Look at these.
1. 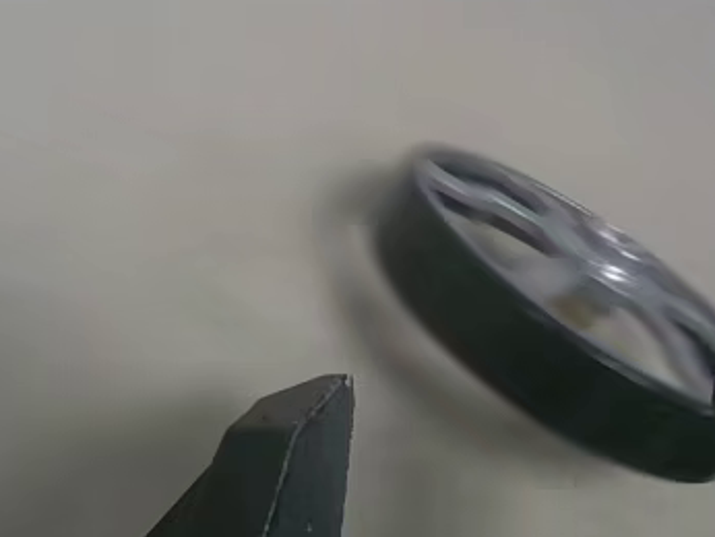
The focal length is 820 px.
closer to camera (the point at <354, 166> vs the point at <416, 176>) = the point at <416, 176>
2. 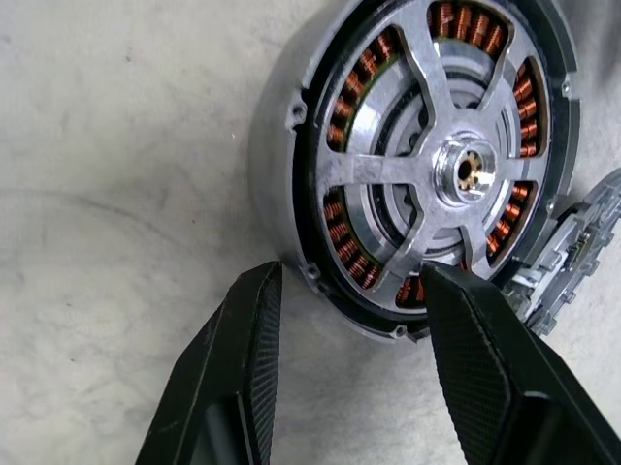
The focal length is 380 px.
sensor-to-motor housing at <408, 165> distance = 9.8 cm
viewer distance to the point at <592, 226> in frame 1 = 20.2 cm
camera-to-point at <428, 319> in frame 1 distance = 13.9 cm
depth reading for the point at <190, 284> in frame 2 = 9.7 cm
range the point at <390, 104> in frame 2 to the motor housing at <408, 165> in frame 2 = 1.6 cm
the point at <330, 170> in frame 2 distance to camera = 8.9 cm
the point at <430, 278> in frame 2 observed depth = 9.9 cm
